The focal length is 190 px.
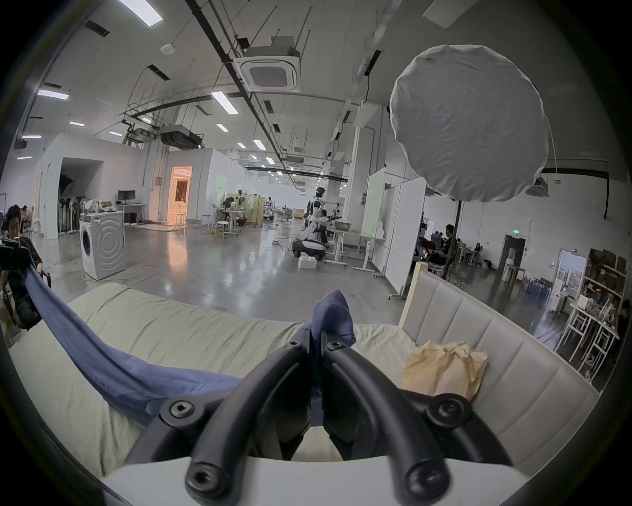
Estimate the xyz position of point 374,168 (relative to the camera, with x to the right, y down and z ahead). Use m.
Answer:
(1.859, -2.708, 5.387)

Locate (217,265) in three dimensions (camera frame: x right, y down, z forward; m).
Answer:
(-1.653, 0.206, 2.837)

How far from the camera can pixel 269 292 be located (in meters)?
2.24

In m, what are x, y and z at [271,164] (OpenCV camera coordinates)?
(-1.780, -3.553, 6.805)

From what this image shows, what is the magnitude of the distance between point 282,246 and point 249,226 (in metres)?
2.80

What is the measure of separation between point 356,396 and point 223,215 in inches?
268.16

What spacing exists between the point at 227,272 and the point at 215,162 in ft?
17.66

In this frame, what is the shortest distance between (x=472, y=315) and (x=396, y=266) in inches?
96.62

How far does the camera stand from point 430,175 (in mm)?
808

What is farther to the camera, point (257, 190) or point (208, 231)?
point (257, 190)

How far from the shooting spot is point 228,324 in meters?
0.78

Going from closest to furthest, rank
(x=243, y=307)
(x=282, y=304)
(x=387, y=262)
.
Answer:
(x=243, y=307)
(x=282, y=304)
(x=387, y=262)

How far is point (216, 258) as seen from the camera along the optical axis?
3220mm

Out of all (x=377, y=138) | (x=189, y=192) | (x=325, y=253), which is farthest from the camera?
(x=189, y=192)

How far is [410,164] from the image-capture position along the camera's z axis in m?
0.83

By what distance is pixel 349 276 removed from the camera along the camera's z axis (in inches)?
129.08

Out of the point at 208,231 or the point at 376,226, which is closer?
the point at 376,226

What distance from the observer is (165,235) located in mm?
4114

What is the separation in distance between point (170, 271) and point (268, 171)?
553.2cm

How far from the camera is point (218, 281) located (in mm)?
2291

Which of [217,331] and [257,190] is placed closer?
[217,331]

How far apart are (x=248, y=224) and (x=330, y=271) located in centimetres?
451.4

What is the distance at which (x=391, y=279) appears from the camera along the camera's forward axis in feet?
9.62
